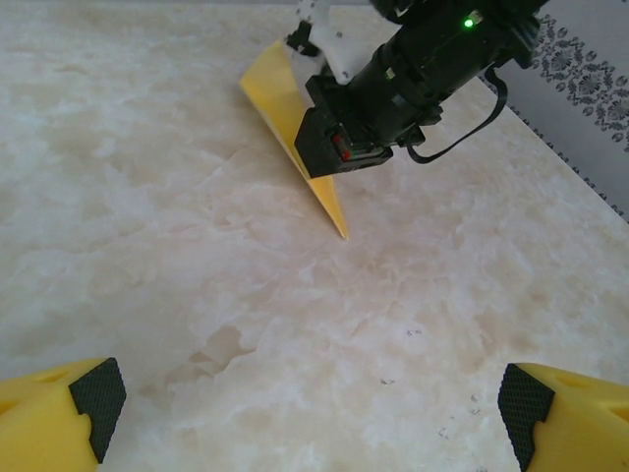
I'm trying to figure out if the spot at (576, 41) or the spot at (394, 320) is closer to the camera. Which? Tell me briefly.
The spot at (394, 320).

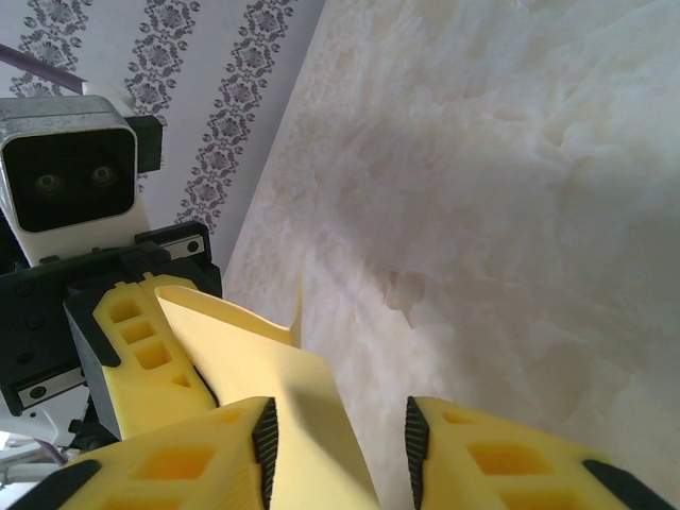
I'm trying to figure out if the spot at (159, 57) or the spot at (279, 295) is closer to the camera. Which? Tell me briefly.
The spot at (279, 295).

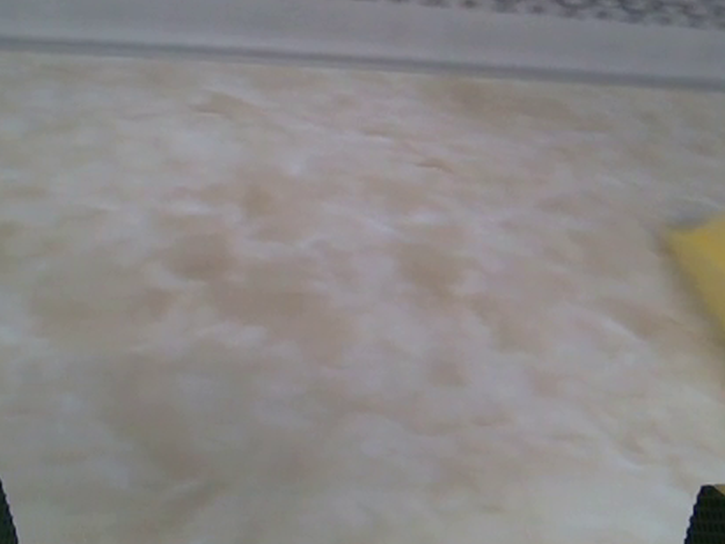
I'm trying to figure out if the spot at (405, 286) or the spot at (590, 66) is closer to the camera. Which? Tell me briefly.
The spot at (405, 286).

